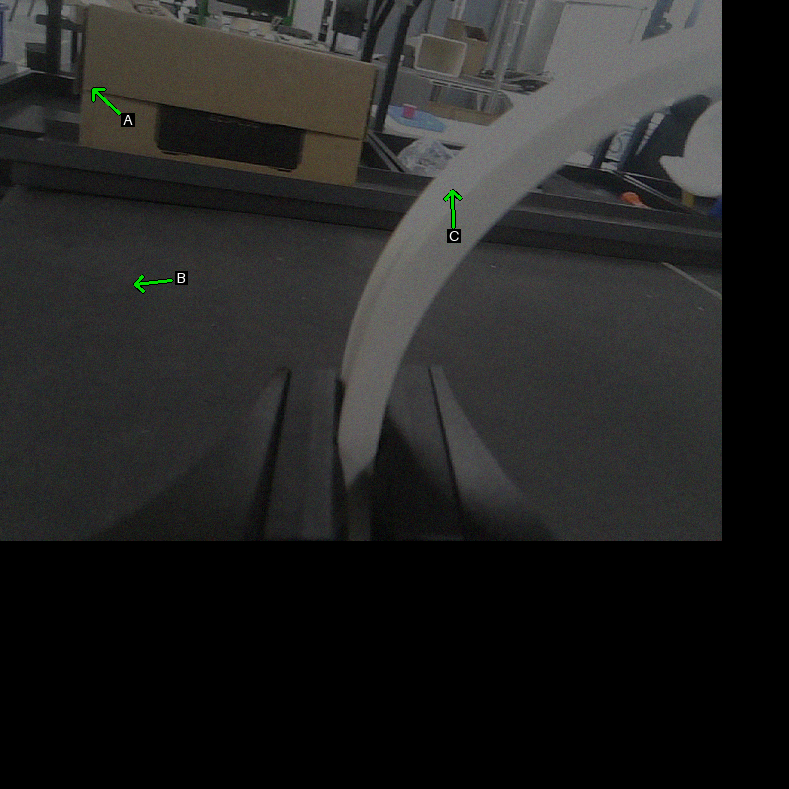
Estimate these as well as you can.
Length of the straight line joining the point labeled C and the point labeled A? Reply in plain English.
It comes to 89.9 centimeters.
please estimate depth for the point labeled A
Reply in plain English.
85.8 centimeters.
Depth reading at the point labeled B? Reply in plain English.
70.0 centimeters or so.
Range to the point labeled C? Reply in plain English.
I'd say 9.0 centimeters.
